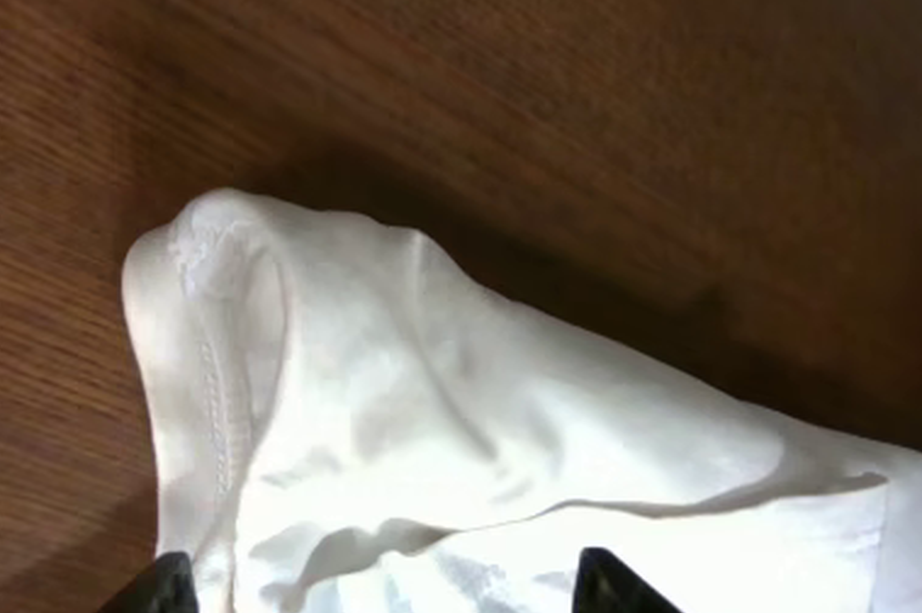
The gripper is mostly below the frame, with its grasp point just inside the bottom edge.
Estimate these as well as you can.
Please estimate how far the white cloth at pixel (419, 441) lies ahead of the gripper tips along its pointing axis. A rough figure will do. ~0.06 m
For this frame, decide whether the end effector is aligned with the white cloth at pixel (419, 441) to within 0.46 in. no
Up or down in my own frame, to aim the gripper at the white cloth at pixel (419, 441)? down
